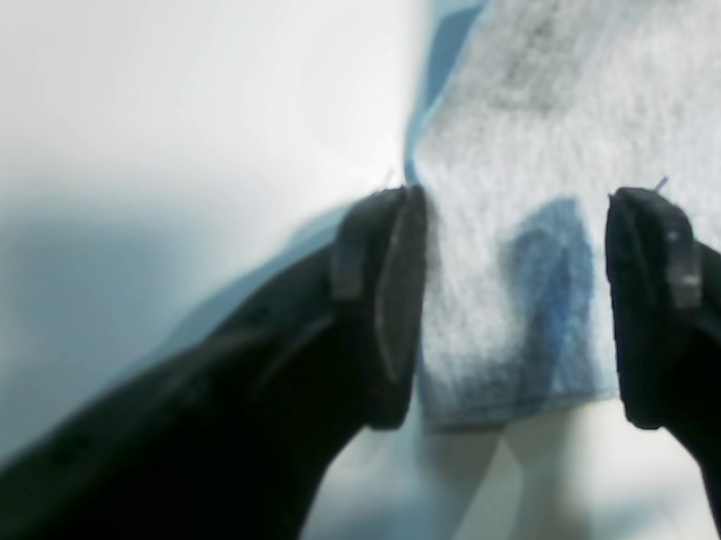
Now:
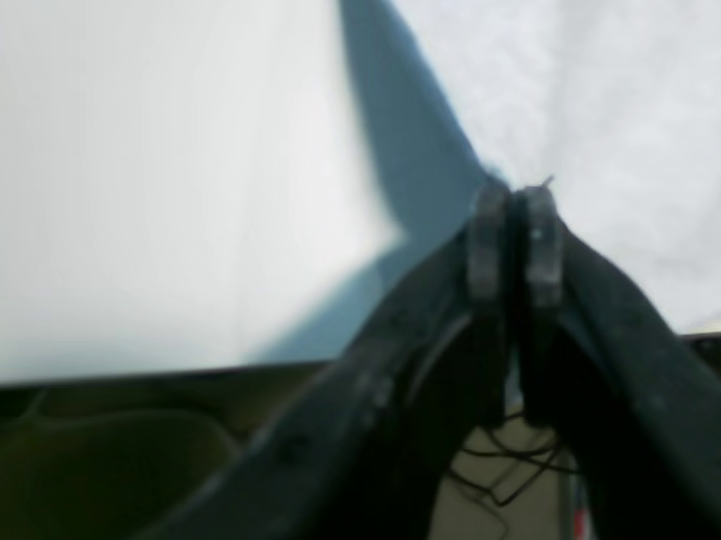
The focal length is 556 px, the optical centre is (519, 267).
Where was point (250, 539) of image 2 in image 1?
on the gripper
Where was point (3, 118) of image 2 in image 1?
out of view
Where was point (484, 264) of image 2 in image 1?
on the gripper
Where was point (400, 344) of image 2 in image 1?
on the gripper
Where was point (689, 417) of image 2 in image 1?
on the gripper
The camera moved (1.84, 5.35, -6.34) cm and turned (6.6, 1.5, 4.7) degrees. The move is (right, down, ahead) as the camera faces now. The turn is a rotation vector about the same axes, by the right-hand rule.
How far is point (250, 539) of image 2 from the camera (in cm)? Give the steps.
Same point in image 1: it moves with the camera, so can't triangulate
Depth ≈ 5.1 cm
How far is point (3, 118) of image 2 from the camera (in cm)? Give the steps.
Same point in image 1: out of view, so can't triangulate
Depth ≈ 14.0 cm
